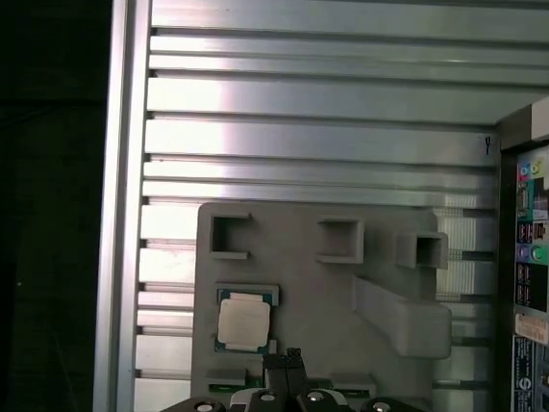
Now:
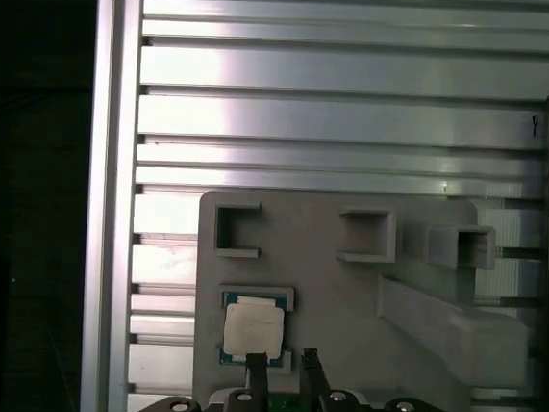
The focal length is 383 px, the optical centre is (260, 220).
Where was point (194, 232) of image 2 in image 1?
[193, 237]
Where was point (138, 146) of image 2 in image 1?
[145, 164]
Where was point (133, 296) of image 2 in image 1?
[140, 294]
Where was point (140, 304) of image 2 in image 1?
[146, 300]
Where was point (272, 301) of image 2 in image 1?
[260, 297]
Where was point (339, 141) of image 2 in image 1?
[319, 160]
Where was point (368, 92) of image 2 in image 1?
[344, 117]
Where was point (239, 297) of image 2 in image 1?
[232, 294]
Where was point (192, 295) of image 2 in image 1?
[191, 292]
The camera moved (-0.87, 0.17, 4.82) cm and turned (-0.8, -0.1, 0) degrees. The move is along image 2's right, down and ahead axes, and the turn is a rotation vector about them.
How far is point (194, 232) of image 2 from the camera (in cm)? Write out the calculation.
Match in image 1: (193, 237)
Lens distortion: small
With the camera's turn undone = (193, 237) rotated by (0.8, 0.1, 0) degrees = (194, 232)
Parallax in x = 194 - 194 = 0 px, too small to triangulate
Depth by eye ≈ 30.7 cm
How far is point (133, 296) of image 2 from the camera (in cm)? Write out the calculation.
Match in image 1: (140, 294)
Lens distortion: small
With the camera's turn undone = (140, 294) rotated by (0.8, 0.1, 0) degrees = (141, 288)
Parallax in x = 141 - 133 = 8 px, too small to triangulate
Depth by eye ≈ 30.6 cm
